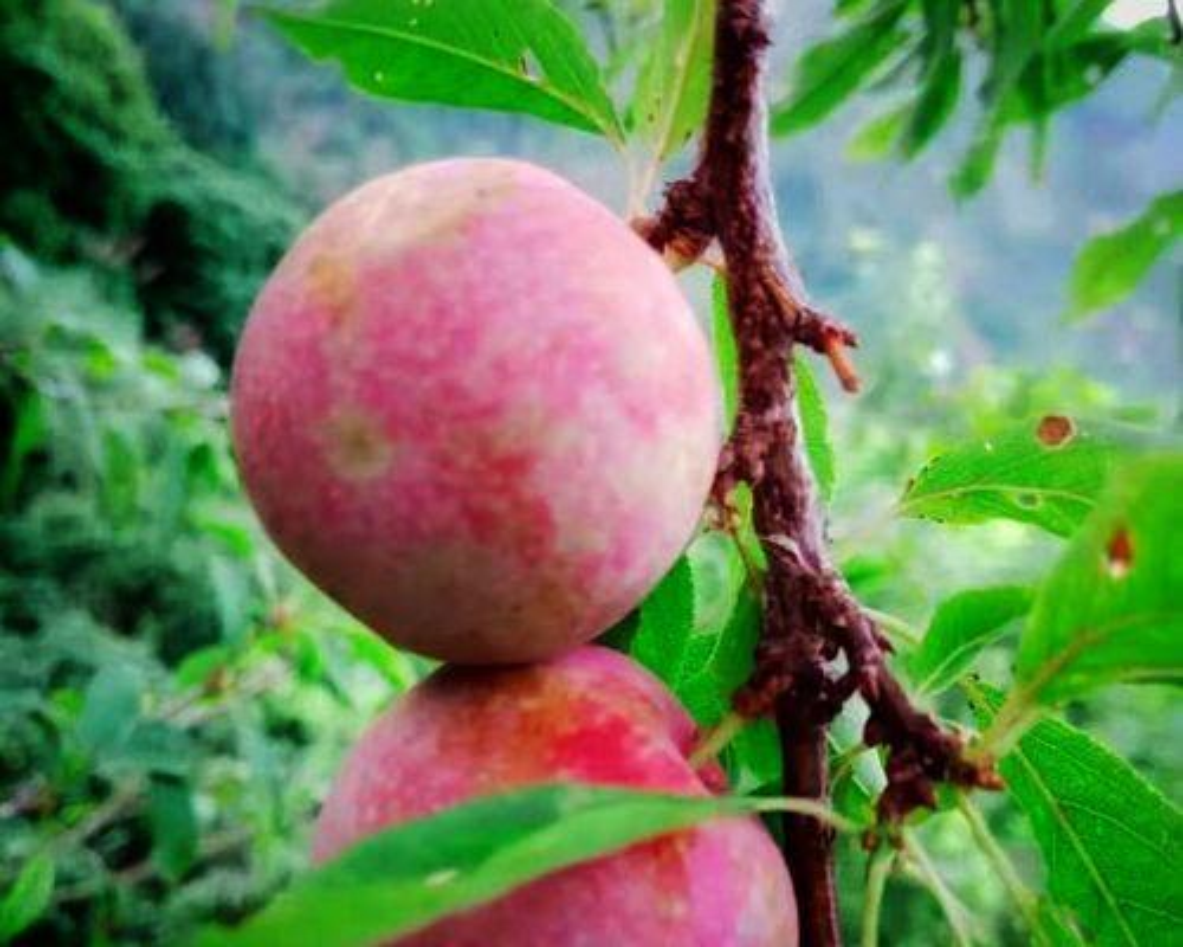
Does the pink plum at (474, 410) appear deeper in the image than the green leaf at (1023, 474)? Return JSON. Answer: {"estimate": false}
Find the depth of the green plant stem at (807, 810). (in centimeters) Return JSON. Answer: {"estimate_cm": 19.3}
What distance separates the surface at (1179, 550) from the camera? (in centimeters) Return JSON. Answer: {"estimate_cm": 17.3}
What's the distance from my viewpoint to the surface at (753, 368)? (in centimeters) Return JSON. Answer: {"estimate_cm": 21.3}
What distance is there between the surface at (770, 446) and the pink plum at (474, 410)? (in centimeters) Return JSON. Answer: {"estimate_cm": 4.1}
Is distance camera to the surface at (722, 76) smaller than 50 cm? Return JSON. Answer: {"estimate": true}
